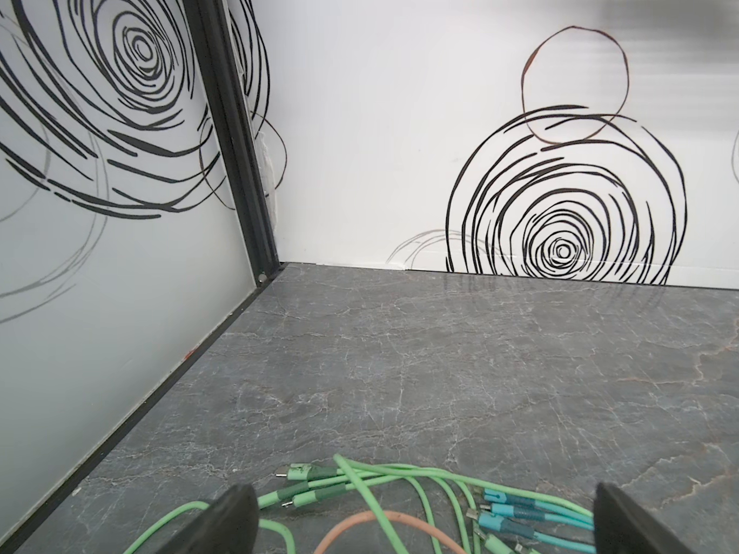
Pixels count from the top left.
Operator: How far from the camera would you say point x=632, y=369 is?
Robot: approx. 297 millimetres
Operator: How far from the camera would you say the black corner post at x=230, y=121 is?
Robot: approx. 493 millimetres
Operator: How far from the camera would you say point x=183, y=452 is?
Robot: approx. 282 millimetres
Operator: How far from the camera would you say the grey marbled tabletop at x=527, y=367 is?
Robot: approx. 314 millimetres
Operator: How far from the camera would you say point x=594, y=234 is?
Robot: approx. 457 millimetres
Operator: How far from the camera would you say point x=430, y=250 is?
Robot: approx. 529 millimetres
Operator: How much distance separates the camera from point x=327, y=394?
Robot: approx. 314 millimetres
